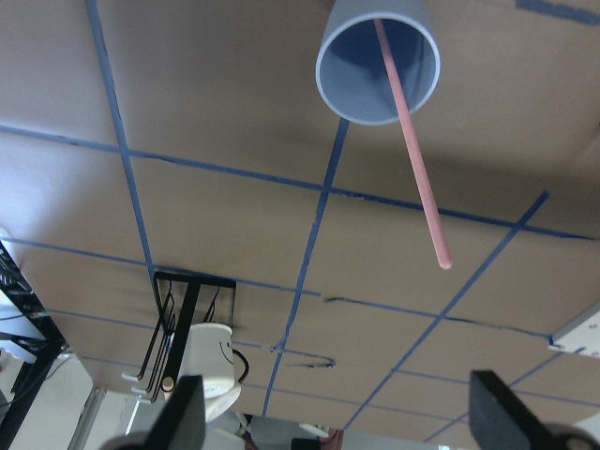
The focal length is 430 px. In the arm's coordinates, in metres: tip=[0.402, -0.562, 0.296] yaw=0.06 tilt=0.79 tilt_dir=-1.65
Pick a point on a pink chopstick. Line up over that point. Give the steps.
Pink chopstick: at (444, 260)
Going straight down, the gripper lands at: (362, 42)
Error right in the picture ≈ 0.057 m
Error up in the picture ≈ -0.040 m
Picture right, in the arm's axes = (cos(yaw), sin(yaw)) = (cos(0.06), sin(0.06)) = (0.998, 0.060)
Picture up, in the arm's axes = (-sin(yaw), cos(yaw)) = (-0.060, 0.998)
Move = error right × picture right + error up × picture up = 0.057 × (0.998, 0.060) + (-0.040) × (-0.060, 0.998) = (0.059, -0.037) m
Goal = tip + move = (0.402, -0.562) + (0.059, -0.037) = (0.461, -0.599) m
Distance to move = √(0.059² + (-0.037)²) = 0.070 m
Already lined up (within 0.02 m)? 0.070 ≥ 0.02, so no
